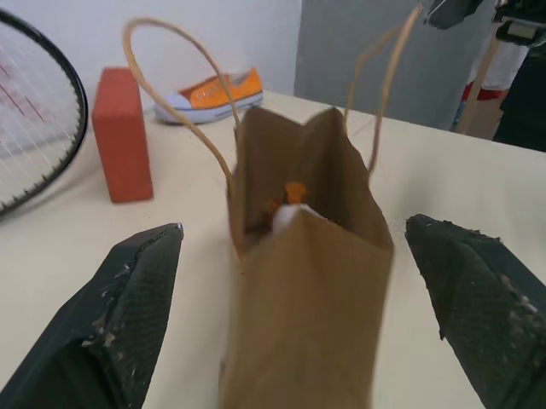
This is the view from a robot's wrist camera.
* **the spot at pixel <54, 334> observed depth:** 5.9 cm
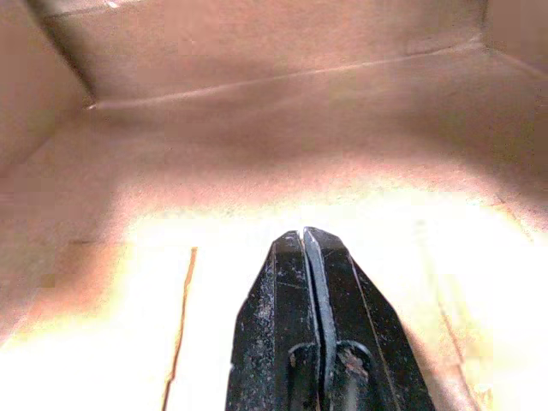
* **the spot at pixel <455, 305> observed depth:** 9.5 cm
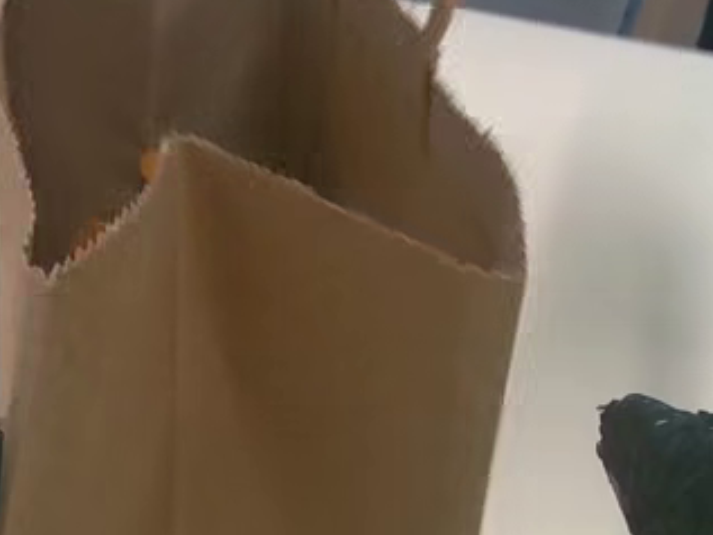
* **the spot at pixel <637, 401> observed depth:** 10.0 cm
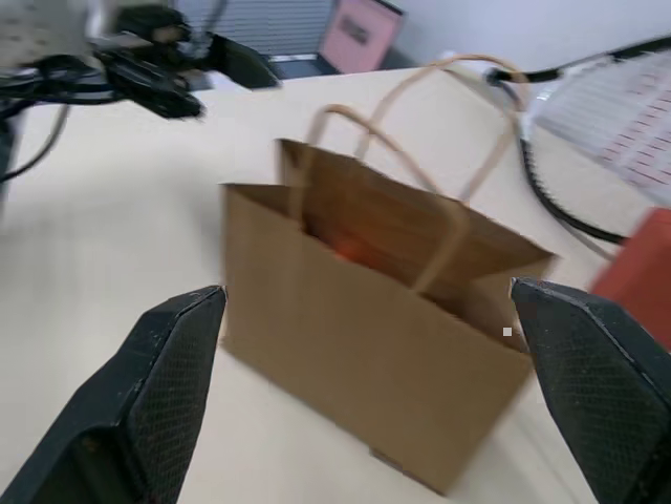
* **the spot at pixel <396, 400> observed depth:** 24.4 cm
